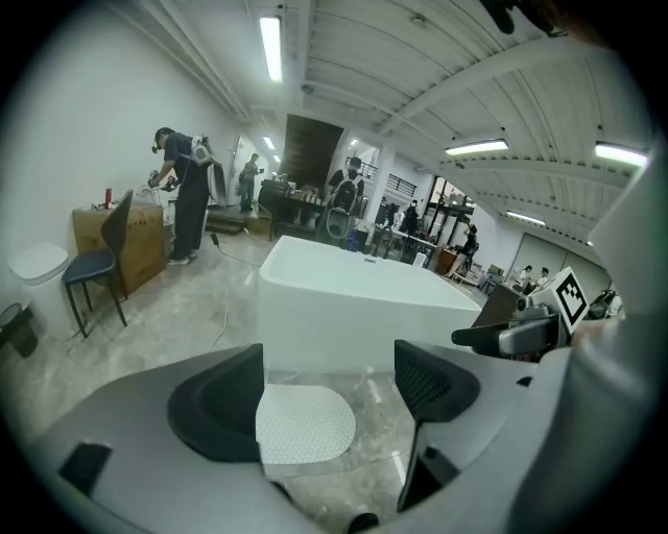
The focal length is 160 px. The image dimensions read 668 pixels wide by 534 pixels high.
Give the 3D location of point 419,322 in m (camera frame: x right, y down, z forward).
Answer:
(0.462, 0.292, 0.735)

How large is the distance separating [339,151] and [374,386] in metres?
4.526

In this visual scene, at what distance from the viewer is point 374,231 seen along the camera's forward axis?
10.718 feet

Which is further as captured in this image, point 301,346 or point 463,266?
point 463,266

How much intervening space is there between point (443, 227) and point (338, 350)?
7.717 m

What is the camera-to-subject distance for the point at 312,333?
660 millimetres

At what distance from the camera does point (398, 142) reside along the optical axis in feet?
9.316

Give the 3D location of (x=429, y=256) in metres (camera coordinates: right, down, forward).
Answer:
(3.008, -0.345, 4.324)

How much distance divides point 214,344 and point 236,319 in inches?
9.98

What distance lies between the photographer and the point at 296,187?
4034 millimetres

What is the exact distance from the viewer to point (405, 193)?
17.950ft

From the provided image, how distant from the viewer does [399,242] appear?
394.9cm

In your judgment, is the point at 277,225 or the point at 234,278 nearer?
the point at 234,278

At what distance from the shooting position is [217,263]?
1.584 m

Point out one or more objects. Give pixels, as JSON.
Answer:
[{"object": "person", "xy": [190, 195]}, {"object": "mat", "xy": [305, 423]}]

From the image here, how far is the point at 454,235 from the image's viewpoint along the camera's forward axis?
18.858 feet

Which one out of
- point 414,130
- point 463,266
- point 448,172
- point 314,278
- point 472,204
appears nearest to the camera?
point 314,278

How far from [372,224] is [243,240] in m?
2.416
